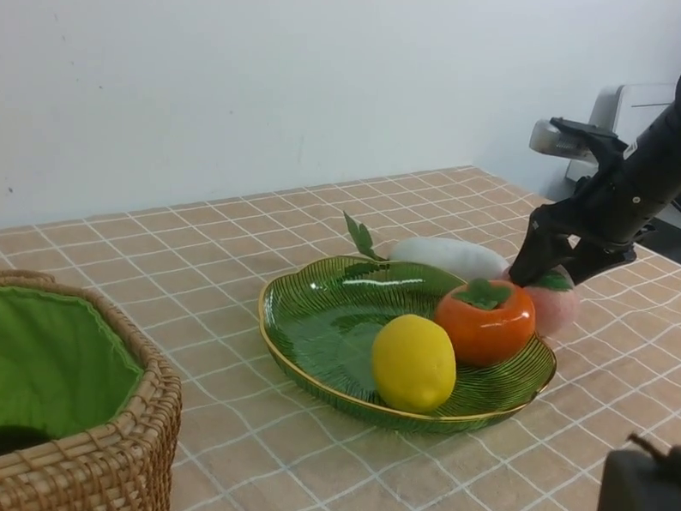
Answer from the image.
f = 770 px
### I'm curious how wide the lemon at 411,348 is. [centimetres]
It measures about 6.2 cm.

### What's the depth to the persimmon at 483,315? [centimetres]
62.0 cm or so.

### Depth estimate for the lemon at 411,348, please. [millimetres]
About 562 mm from the camera.

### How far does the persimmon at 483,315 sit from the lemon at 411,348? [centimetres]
They're about 8.8 cm apart.

